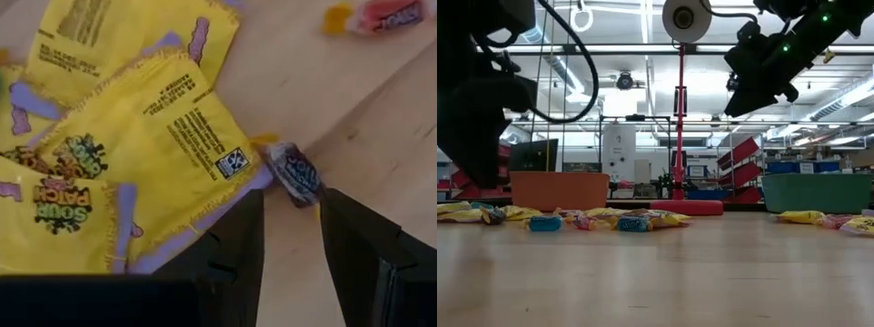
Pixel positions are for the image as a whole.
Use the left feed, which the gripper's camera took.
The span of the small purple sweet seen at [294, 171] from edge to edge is 1.5 cm.
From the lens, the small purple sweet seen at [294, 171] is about 13.7 cm away.
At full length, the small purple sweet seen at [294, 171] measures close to 3.0 cm.
